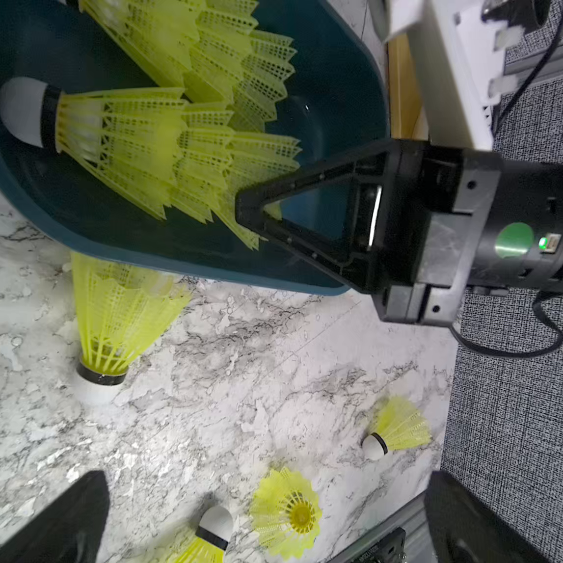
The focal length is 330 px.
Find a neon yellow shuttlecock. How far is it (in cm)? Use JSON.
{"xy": [285, 504], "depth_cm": 31.1}
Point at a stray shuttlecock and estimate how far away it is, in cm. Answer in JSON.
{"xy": [128, 299], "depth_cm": 15.5}
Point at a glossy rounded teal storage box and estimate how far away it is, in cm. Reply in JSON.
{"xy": [23, 38], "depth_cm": 15.6}
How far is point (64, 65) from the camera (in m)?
0.168
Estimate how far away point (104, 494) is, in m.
0.094
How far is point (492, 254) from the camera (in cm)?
13.9
